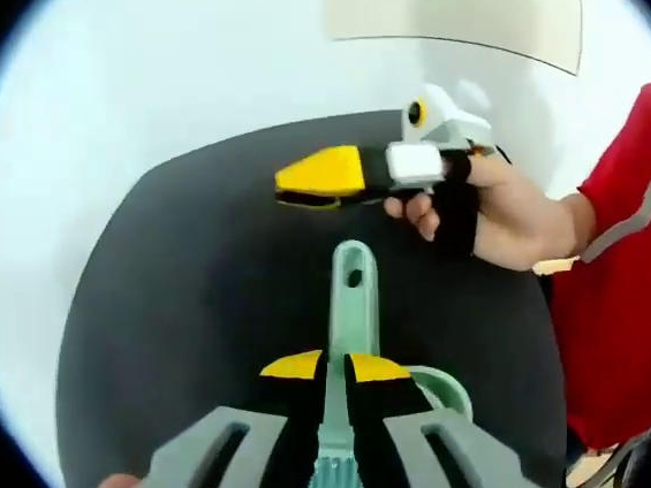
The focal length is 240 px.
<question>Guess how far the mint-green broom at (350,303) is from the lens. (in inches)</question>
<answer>6 inches</answer>
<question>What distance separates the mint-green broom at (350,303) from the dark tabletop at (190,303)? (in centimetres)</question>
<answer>17 centimetres</answer>
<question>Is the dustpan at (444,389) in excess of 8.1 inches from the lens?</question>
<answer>no</answer>
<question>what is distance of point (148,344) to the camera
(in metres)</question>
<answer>0.20 metres</answer>
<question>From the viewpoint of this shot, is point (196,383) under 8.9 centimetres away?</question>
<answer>no</answer>
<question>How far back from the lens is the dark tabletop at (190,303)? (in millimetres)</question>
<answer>221 millimetres</answer>
